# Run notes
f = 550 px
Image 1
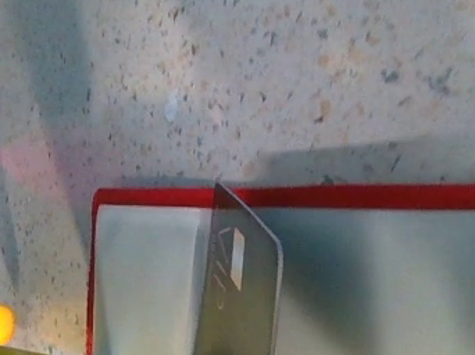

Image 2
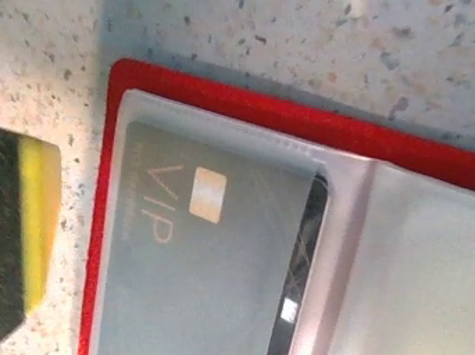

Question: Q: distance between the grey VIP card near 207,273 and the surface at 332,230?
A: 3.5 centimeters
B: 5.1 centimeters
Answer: A: 3.5 centimeters

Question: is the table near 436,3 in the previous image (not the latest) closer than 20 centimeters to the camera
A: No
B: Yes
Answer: B: Yes

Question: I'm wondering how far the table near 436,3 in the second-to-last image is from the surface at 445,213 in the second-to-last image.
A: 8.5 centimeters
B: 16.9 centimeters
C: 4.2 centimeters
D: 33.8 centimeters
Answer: C: 4.2 centimeters

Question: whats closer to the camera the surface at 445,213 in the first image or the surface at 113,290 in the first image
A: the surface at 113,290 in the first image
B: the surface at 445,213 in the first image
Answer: B: the surface at 445,213 in the first image

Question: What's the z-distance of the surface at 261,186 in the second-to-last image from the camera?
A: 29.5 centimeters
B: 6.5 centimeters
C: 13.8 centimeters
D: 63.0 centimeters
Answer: C: 13.8 centimeters

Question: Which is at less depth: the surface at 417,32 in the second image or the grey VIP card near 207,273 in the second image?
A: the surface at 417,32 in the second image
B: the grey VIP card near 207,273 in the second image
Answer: A: the surface at 417,32 in the second image

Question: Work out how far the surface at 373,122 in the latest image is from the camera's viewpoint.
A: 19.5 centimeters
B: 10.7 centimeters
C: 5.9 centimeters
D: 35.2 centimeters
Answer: B: 10.7 centimeters

